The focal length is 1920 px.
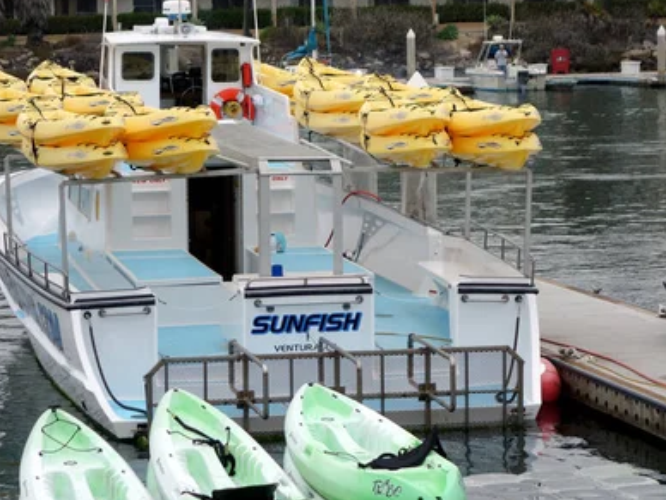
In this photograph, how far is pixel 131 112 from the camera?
20.8 m

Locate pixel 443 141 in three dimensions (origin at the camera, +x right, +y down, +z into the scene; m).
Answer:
(1.22, -1.19, 21.08)

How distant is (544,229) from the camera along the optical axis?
129 ft

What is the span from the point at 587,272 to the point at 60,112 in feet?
50.0

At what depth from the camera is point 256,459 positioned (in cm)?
1479

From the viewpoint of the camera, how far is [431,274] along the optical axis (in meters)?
22.9

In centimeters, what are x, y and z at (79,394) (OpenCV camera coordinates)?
(-280, 160, 2120)

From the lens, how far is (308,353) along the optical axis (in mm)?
20205

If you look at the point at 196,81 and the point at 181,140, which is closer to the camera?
the point at 181,140

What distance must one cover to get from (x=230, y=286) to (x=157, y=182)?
7.86ft

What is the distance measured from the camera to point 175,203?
916 inches

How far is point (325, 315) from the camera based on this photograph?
67.4 feet

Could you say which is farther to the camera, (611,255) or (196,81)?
(611,255)

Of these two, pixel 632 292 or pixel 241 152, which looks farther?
pixel 632 292

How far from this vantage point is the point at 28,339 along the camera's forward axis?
26.8 meters

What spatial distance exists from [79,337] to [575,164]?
33.4 metres

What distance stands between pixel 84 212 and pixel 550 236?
51.6 feet

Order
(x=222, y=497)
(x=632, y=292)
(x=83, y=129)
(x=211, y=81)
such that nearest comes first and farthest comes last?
1. (x=222, y=497)
2. (x=83, y=129)
3. (x=211, y=81)
4. (x=632, y=292)

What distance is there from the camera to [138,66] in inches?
1028

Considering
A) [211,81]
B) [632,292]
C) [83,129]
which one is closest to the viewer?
[83,129]

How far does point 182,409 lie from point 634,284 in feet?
57.9

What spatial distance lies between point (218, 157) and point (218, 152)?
30 cm

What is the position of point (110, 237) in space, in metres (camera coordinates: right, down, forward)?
(-2.70, -0.15, 23.24)
